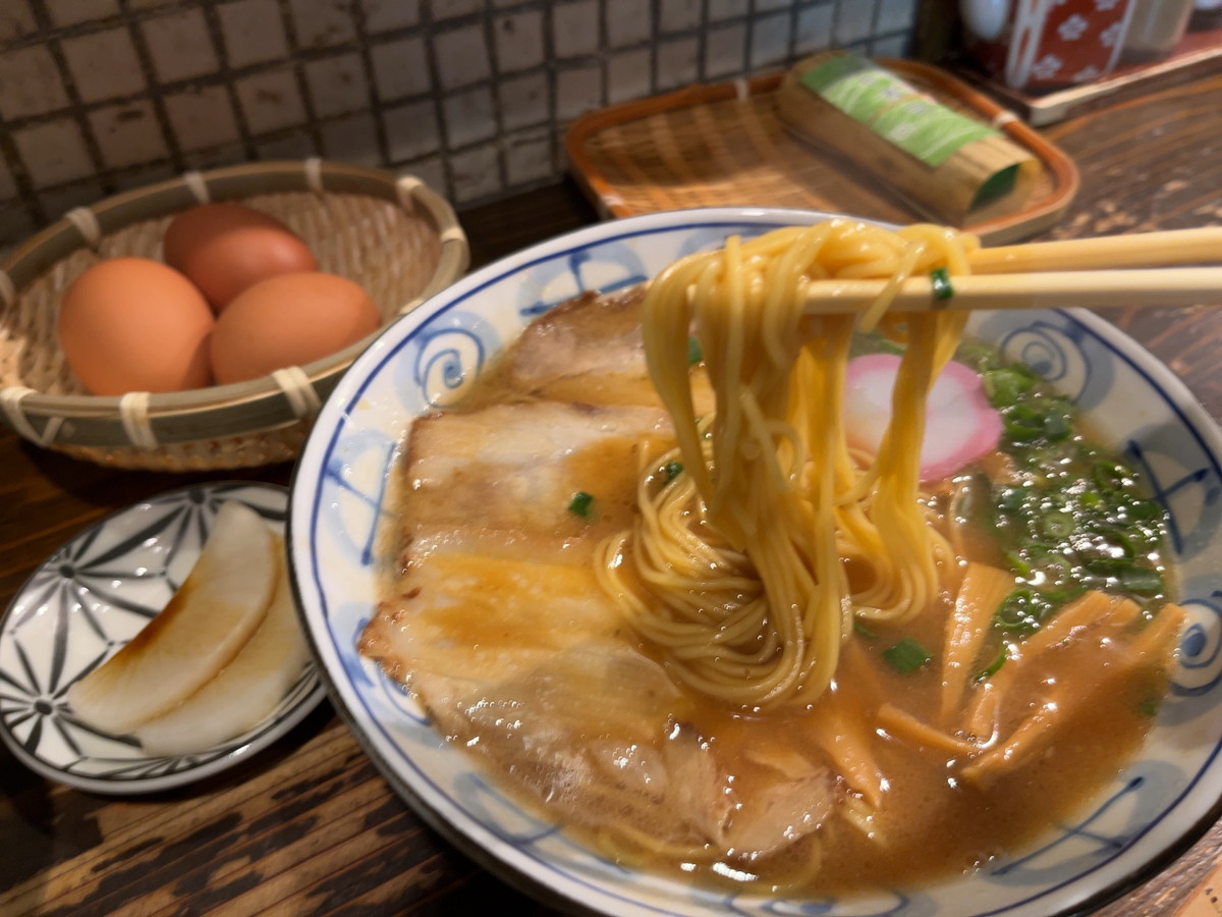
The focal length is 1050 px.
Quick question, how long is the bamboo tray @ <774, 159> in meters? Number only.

0.227

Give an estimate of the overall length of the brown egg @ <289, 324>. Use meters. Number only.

0.055

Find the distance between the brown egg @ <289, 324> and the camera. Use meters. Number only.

0.345

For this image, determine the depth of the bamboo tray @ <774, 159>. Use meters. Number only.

0.477

